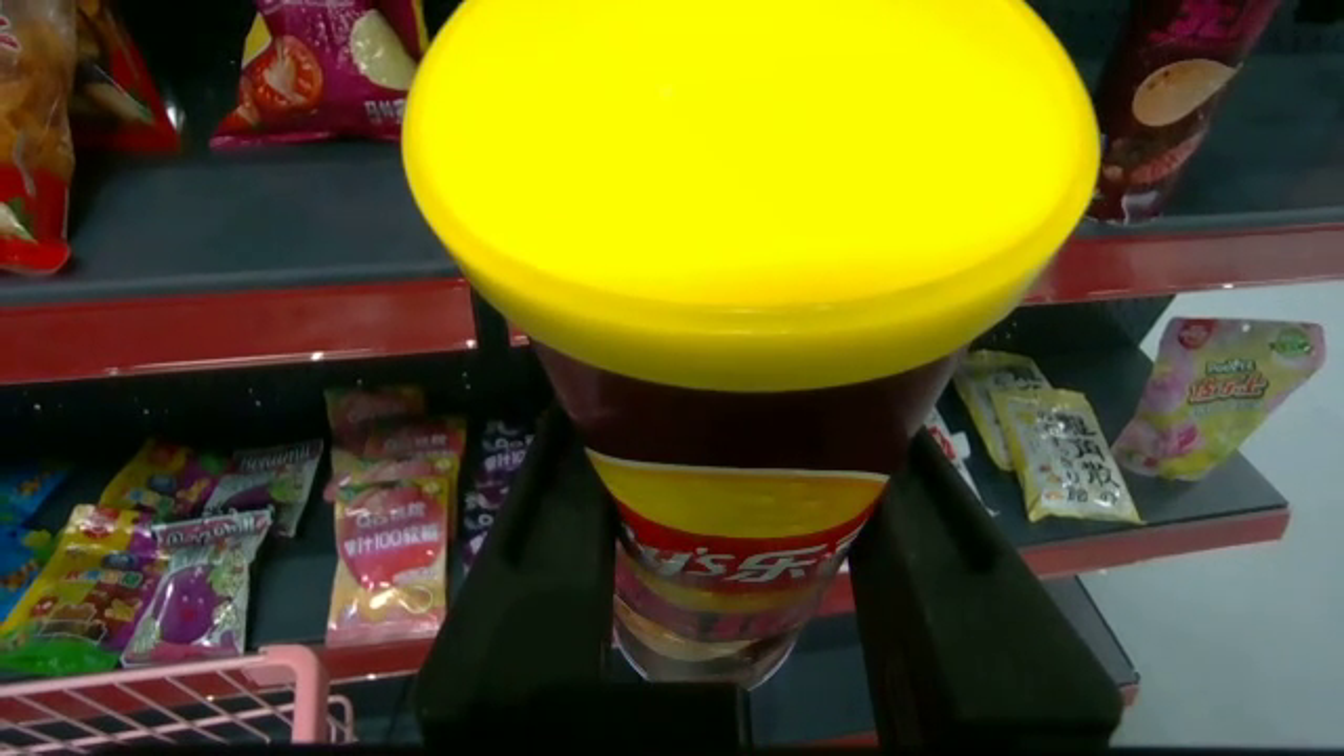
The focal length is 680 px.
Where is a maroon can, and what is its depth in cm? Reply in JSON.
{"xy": [1187, 43], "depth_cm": 36.0}
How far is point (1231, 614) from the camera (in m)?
1.27
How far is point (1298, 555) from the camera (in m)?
1.37
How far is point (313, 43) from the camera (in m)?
0.44
